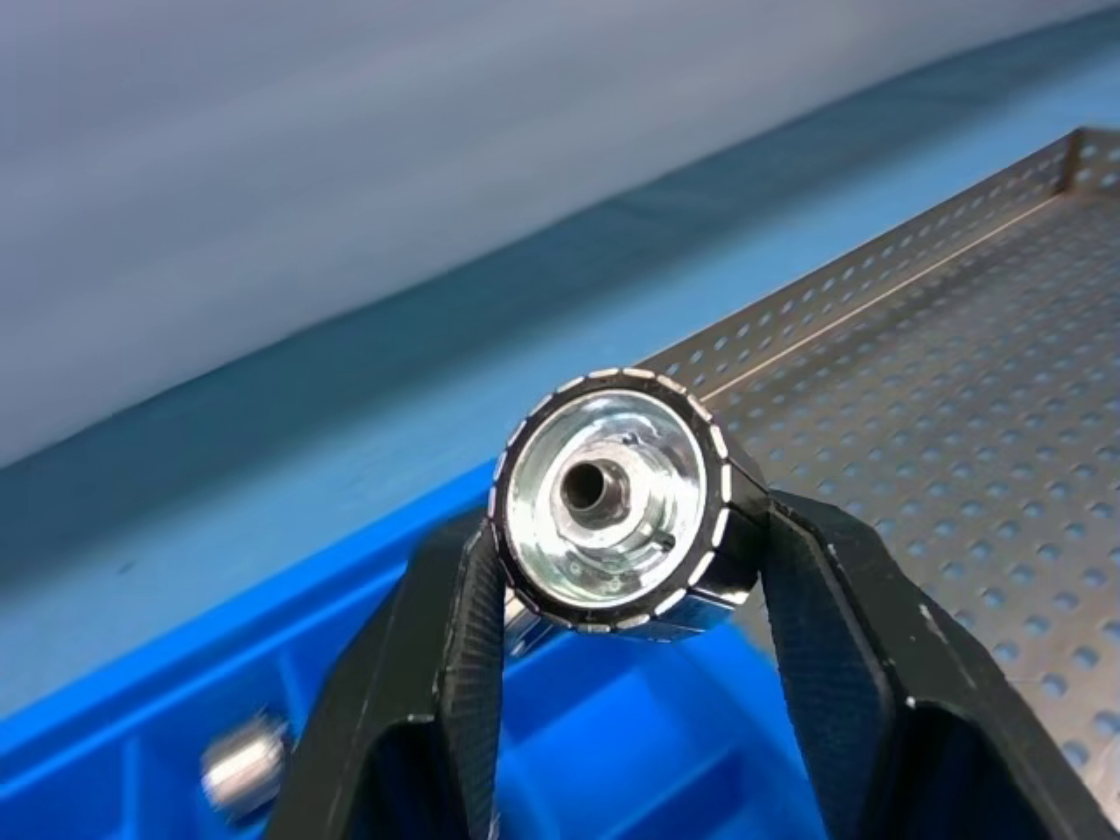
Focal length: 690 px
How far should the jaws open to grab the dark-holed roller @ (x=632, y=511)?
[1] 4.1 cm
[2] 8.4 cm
1
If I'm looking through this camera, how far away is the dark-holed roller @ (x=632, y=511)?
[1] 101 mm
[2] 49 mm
1
